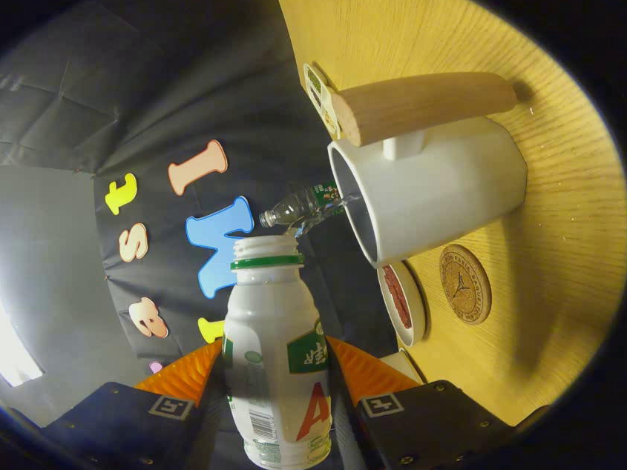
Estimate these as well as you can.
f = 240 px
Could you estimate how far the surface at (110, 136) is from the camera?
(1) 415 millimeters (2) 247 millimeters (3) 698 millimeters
3
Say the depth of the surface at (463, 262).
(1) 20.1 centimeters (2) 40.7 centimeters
1
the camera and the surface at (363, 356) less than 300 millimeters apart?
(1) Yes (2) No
1
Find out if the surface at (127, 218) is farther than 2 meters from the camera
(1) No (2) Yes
1
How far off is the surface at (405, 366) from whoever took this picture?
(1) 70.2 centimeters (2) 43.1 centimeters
2
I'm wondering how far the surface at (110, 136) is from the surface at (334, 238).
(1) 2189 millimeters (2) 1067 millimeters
2
